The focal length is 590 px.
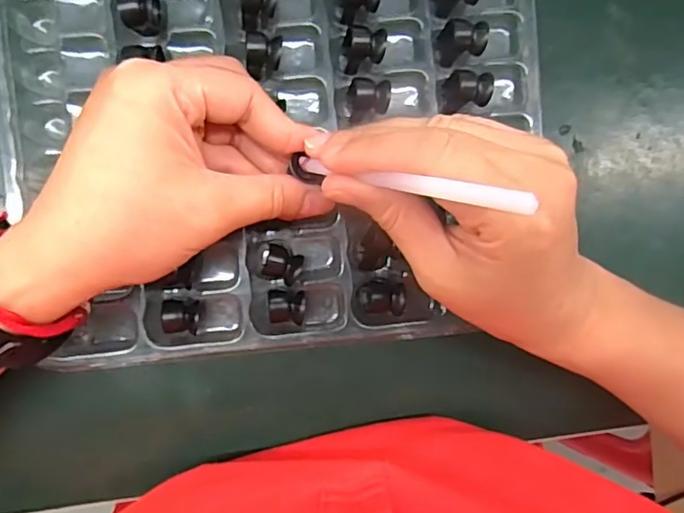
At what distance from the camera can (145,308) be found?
27.6 cm

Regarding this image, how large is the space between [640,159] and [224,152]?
0.223 metres

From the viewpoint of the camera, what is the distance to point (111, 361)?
27.6 centimetres

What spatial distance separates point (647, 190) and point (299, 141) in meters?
0.205

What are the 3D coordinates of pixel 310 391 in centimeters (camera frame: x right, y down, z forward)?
(-1.7, 7.3, 32.0)

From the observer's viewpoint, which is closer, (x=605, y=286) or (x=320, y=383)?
(x=605, y=286)

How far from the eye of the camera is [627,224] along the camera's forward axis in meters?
0.326

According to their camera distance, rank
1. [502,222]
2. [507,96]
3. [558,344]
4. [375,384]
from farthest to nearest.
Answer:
[375,384] → [507,96] → [558,344] → [502,222]

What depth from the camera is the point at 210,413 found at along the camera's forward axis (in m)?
0.311

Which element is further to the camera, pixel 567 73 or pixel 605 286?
pixel 567 73

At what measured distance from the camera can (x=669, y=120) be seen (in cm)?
32.0

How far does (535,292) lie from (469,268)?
26mm

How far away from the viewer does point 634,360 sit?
25.8 cm

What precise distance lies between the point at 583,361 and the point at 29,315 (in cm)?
22.0

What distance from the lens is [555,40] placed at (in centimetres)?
32.0

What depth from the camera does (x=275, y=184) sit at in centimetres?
24.0

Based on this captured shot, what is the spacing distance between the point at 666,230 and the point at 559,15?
0.135 meters

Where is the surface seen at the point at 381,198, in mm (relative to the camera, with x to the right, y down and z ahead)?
(15, -22, 223)

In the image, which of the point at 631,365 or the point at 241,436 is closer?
the point at 631,365

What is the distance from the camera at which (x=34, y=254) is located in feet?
0.673

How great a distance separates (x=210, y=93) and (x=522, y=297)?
139 millimetres

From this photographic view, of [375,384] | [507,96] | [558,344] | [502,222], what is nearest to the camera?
[502,222]

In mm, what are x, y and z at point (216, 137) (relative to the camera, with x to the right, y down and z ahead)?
(-55, -52, 257)
